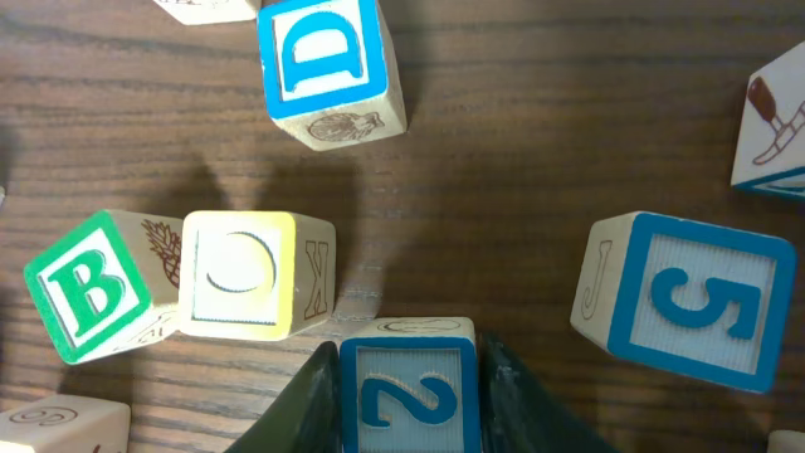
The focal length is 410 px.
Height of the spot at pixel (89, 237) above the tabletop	3.0 cm
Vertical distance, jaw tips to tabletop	2.2 cm
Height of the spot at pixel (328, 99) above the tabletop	3.0 cm
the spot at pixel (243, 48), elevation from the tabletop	0.0 cm
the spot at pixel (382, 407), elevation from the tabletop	3.4 cm
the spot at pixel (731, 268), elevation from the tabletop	3.2 cm
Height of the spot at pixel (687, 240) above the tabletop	3.2 cm
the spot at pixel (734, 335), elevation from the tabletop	3.3 cm
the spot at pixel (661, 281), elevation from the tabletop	3.2 cm
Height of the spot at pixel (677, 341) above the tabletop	3.2 cm
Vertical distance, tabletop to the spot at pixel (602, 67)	0.0 cm
